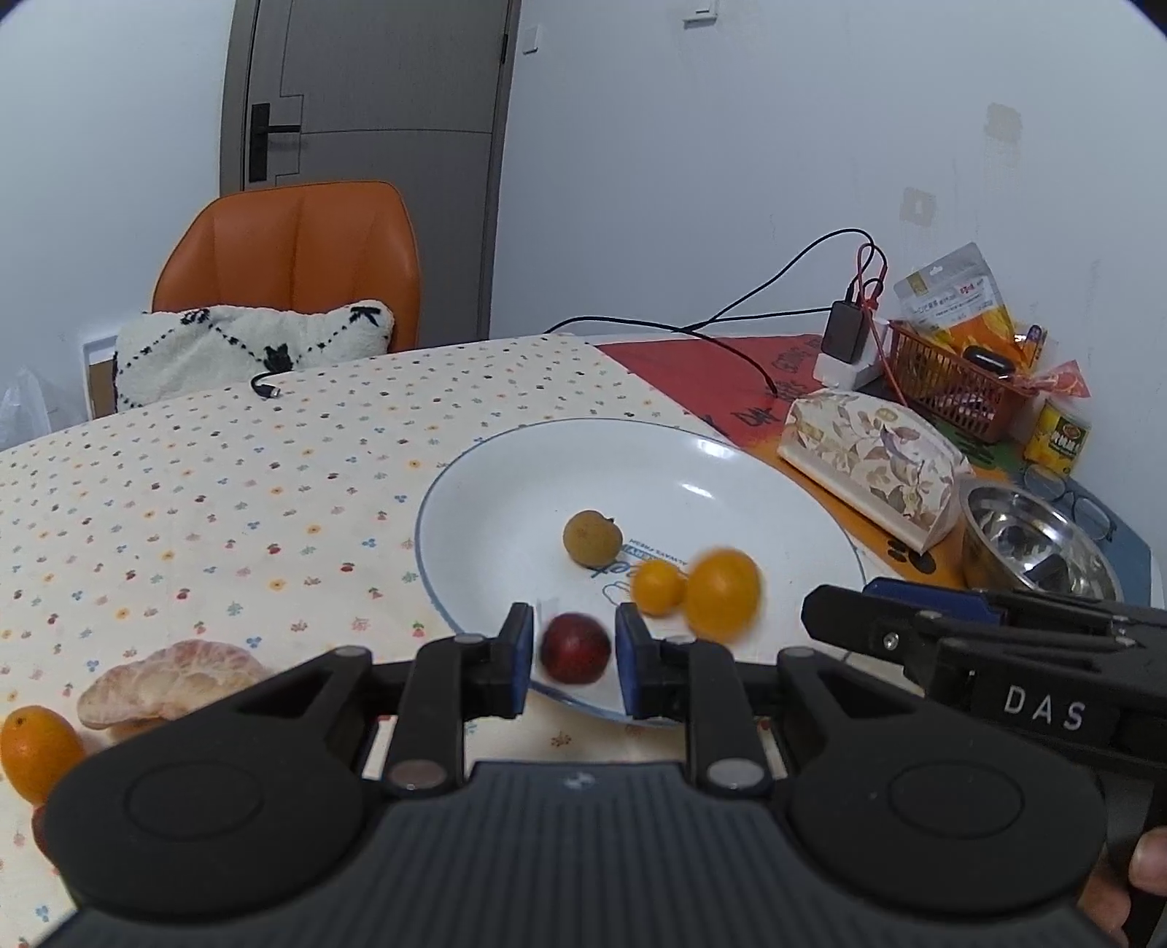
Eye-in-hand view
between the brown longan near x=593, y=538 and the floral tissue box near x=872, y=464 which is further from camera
the floral tissue box
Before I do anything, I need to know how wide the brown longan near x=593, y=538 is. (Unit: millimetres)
I'd say 29 millimetres.
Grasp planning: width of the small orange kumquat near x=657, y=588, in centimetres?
roughly 2.4 centimetres
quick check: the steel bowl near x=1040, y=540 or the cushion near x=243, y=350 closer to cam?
Looks like the steel bowl.
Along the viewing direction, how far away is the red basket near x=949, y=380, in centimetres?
Approximately 54.8 centimetres.
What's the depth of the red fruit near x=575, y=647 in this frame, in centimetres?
I'd say 14.0 centimetres.
